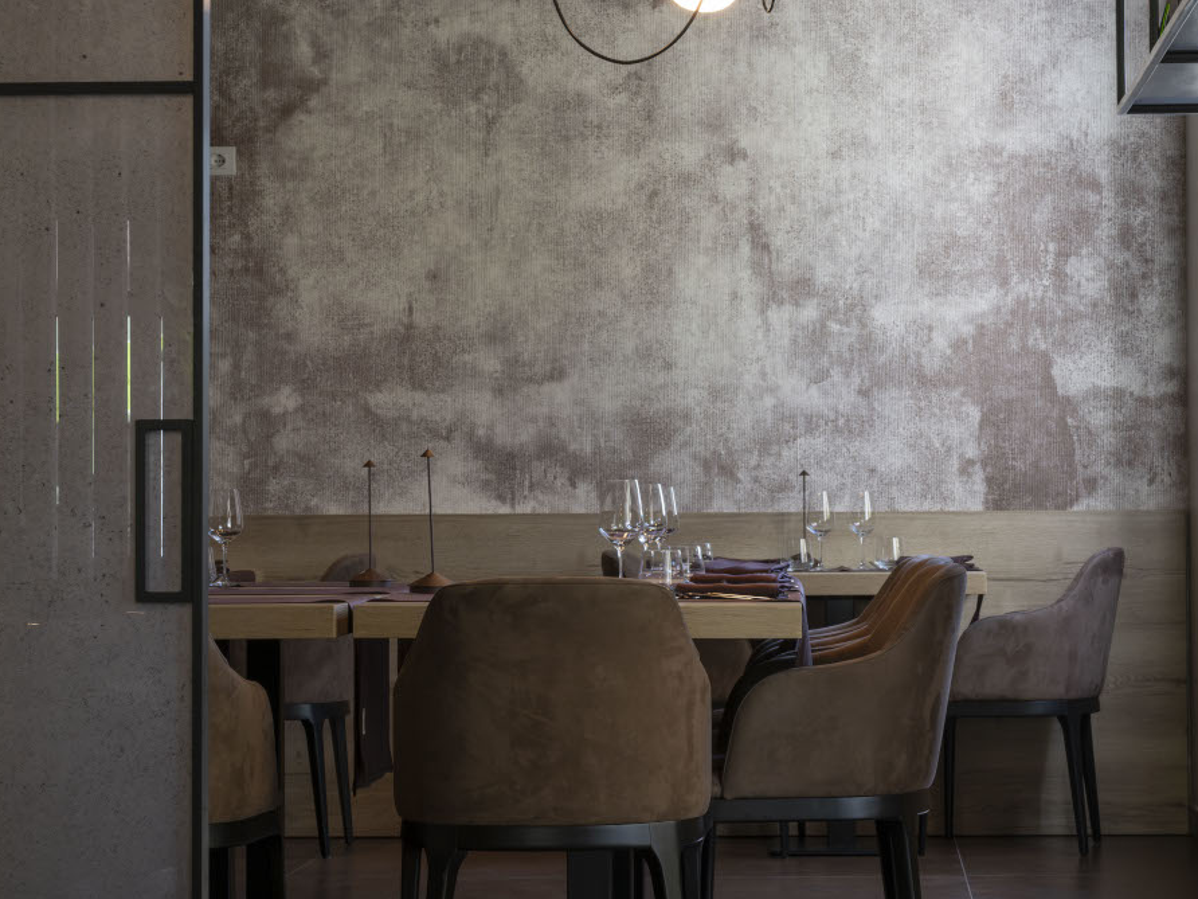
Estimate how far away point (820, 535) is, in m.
9.097
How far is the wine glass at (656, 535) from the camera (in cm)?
735.2
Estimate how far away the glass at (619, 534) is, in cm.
650.3
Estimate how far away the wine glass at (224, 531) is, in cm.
748.2
